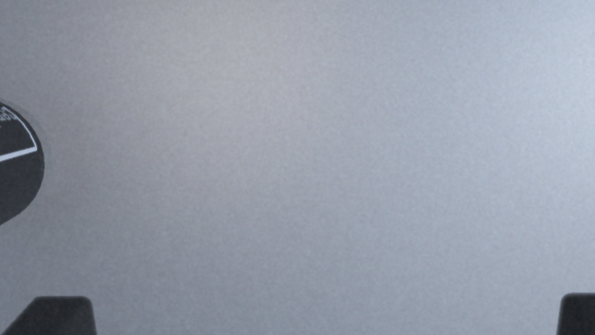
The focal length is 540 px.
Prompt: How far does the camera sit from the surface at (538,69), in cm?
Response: 32.5 centimetres from the camera.

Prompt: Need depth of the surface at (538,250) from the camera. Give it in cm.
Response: The depth is 34.0 centimetres.

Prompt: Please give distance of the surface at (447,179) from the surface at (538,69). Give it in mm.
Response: Around 85 millimetres.

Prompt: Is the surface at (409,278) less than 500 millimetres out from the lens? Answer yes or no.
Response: Yes.

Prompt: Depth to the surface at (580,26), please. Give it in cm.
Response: I'd estimate 32.6 centimetres.

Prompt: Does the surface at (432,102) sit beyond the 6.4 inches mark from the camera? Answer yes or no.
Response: Yes.

